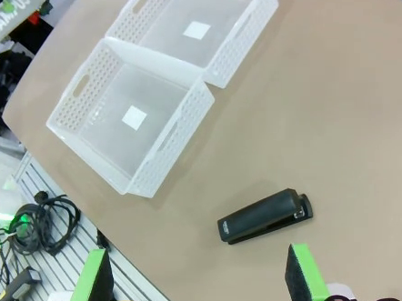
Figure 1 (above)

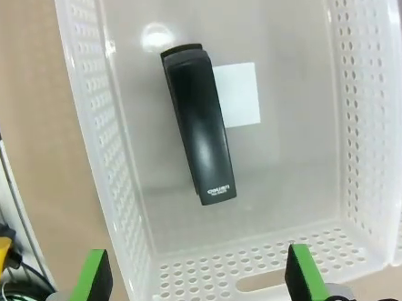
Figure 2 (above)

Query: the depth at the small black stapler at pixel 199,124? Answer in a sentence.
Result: The distance between the lens and the small black stapler at pixel 199,124 is 219 millimetres.
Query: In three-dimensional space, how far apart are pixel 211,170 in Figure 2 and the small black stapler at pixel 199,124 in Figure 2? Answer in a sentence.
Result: The straight-line distance between pixel 211,170 in Figure 2 and the small black stapler at pixel 199,124 in Figure 2 is 36 millimetres.
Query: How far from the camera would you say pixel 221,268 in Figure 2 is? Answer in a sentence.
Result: Pixel 221,268 in Figure 2 appears at a camera distance of 273 millimetres.
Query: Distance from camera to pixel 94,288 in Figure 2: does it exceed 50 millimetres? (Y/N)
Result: Y.
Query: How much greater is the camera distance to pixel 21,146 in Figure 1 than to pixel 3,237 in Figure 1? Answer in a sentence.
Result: The difference in camera distance, pixel 21,146 in Figure 1 minus pixel 3,237 in Figure 1, is 1520 millimetres.
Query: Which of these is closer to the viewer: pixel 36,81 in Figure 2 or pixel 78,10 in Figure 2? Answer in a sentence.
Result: Looking at pixel 36,81 in Figure 2 and pixel 78,10 in Figure 2, the camera sits closer to pixel 78,10 in Figure 2.
